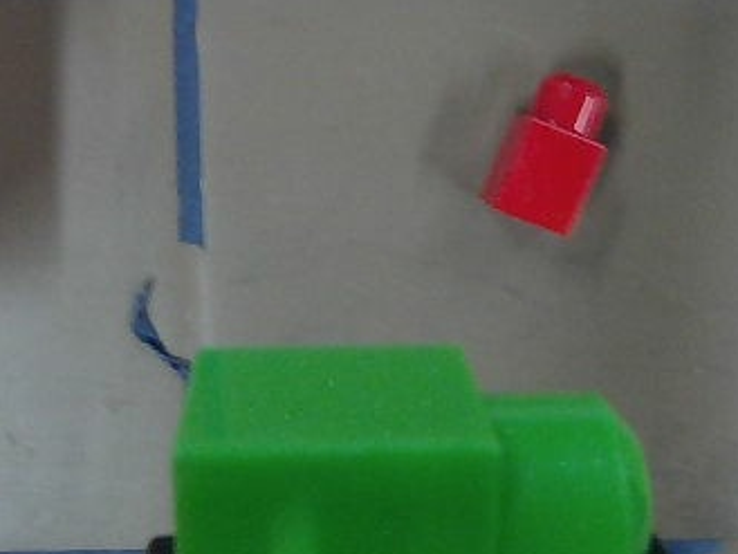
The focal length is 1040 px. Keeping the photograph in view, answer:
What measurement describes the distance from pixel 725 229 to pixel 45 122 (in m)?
0.276

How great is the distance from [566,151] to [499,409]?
0.261 m

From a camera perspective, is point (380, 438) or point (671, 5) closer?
point (380, 438)

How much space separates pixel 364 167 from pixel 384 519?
295 mm

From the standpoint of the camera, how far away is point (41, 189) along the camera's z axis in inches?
15.91

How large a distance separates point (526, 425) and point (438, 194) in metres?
0.284

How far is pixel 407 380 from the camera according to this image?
14.1 cm

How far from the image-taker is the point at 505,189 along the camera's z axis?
0.391m

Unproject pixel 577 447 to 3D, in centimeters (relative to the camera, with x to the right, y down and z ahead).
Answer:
(2.6, 2.2, 13.5)

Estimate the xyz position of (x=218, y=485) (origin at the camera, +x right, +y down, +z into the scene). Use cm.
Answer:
(-1.8, 2.4, 12.2)

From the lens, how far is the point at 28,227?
1.337 ft

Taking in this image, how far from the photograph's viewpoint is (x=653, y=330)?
434mm

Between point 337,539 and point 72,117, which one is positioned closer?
point 337,539

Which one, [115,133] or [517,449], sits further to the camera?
[115,133]

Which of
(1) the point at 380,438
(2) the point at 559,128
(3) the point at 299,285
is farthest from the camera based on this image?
(3) the point at 299,285

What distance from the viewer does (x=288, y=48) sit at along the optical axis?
398 millimetres

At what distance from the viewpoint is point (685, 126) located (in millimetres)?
416

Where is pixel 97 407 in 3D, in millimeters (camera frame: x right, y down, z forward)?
(-111, 53, 426)

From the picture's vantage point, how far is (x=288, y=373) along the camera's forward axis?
143mm

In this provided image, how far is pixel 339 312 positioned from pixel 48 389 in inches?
4.84

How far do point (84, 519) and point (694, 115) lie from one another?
0.300 metres

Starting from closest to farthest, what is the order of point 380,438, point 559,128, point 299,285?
point 380,438 < point 559,128 < point 299,285

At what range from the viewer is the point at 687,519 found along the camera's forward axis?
17.89 inches
